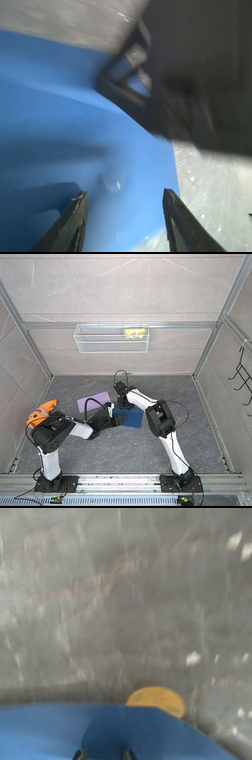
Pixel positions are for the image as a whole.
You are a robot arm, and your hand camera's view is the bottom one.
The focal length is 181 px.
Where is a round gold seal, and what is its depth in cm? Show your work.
Location: (156, 702)
Endpoints: (132, 693), (185, 706)
Apparent size = sqrt((185 - 132)^2 + (706 - 693)^2) = 55 px
True size: about 2.8 cm
Depth = focal length * true size / apparent size = 181 * 2.8 / 55 = 9.2 cm
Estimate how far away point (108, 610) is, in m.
0.090
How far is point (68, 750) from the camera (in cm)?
10.1
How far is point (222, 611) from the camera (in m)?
0.087
